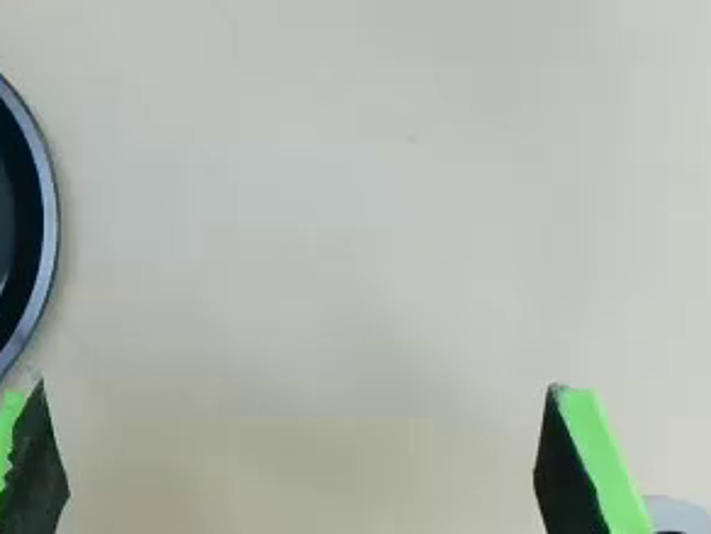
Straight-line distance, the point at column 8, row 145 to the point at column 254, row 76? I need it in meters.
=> About 0.074 meters
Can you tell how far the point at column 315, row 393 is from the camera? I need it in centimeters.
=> About 25.4 centimeters
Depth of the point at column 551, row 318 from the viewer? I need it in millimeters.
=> About 270 millimeters
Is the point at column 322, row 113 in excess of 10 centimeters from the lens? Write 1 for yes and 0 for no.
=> 1
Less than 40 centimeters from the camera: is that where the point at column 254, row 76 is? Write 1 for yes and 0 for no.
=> 1
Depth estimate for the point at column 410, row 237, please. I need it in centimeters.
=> About 26.1 centimeters
